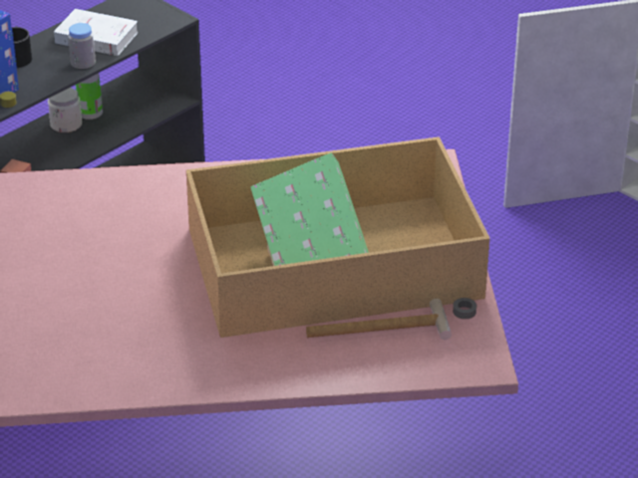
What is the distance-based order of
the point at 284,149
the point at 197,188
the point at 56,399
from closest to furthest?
1. the point at 56,399
2. the point at 197,188
3. the point at 284,149

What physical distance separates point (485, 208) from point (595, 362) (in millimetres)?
760

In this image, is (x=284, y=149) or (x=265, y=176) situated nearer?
(x=265, y=176)

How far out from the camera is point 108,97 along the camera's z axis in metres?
5.135

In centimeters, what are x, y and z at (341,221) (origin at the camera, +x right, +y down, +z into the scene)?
(4.9, -3.8, 399.6)

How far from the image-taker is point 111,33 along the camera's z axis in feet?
15.881

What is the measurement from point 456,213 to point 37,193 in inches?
39.74

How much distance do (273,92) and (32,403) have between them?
2.537m

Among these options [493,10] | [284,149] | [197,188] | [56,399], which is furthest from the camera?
[493,10]

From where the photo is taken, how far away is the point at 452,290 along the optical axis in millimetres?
4015

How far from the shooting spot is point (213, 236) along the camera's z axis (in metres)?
4.227

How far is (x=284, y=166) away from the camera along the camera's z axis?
419.7 centimetres

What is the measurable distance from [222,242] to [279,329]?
334mm

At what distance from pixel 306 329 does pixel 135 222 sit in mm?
575

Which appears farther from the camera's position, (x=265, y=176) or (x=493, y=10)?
(x=493, y=10)

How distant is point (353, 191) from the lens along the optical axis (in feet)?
14.061

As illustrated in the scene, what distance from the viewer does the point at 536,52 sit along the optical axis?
528.5 centimetres

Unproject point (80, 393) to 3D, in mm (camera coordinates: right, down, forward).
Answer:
(-498, 324, 3802)

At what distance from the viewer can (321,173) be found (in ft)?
13.326

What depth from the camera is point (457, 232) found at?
164.58 inches

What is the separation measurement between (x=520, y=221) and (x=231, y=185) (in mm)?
1592

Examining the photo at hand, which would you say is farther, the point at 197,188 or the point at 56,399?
the point at 197,188

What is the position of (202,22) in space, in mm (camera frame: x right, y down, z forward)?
(-414, -773, 6492)
